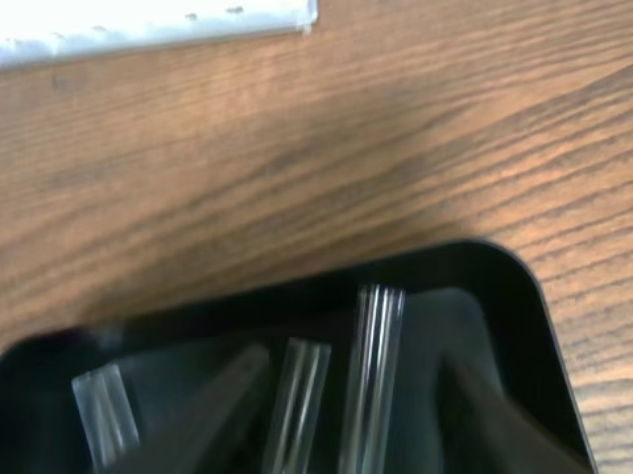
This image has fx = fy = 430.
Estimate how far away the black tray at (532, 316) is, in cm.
13.9
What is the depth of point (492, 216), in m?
0.181
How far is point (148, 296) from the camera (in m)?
0.189
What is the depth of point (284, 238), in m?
0.188
